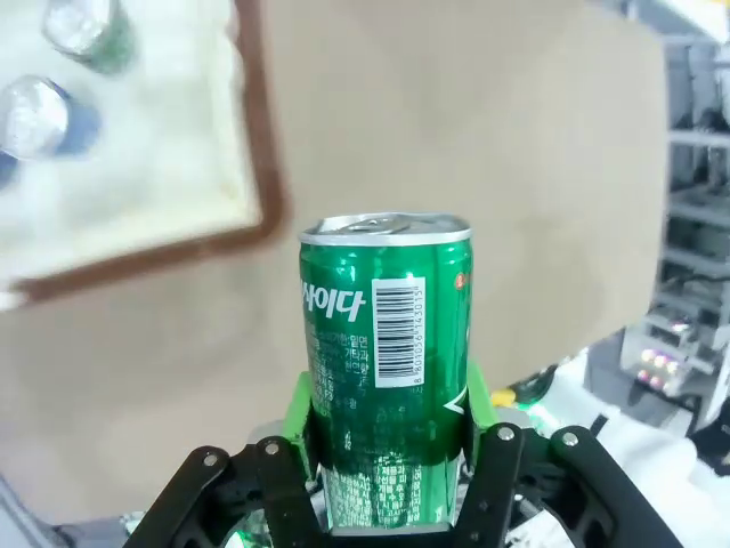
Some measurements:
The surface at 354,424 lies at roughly one hundred twelve millimetres from the camera.
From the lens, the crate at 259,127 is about three hundred sixty-four millimetres away.
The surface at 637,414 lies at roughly two thousand nine hundred eighty-five millimetres from the camera.
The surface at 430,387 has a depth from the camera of one hundred nine millimetres.
